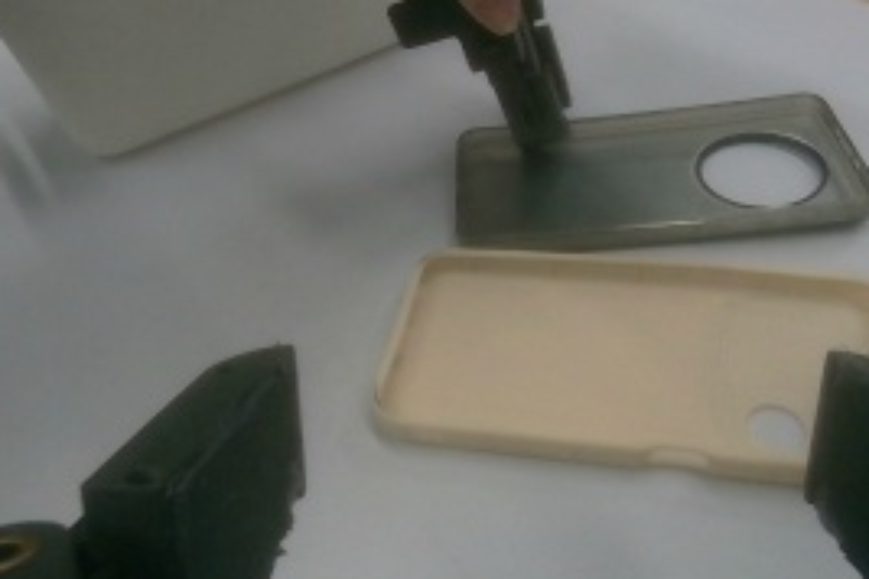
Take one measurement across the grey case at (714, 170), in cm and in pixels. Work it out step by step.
Physical size ≈ 17.1 cm
Endpoints: (456, 198), (857, 156)
Size in pixels = √((857 − 456)² + (198 − 156)²) = 403 px
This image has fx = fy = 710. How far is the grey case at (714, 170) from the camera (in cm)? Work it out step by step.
Distance = focal length × physical size / size in pixels = 710 × 17.1 / 403 = 30.1 cm
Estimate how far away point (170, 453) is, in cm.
6.9
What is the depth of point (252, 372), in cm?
8.6
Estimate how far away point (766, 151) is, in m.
0.311
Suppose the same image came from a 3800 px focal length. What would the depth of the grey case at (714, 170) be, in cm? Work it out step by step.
Distance = focal length × physical size / size in pixels = 3800 × 17.1 / 403 = 161.2 cm
